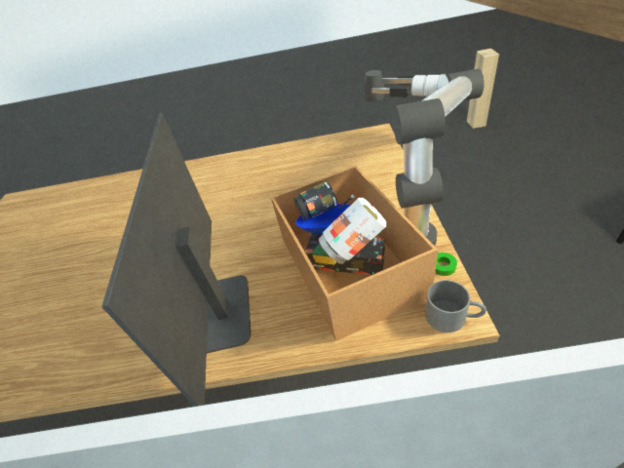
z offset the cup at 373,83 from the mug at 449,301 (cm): 35.2
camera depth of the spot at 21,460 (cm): 30.7
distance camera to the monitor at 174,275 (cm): 71.8
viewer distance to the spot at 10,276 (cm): 120.7
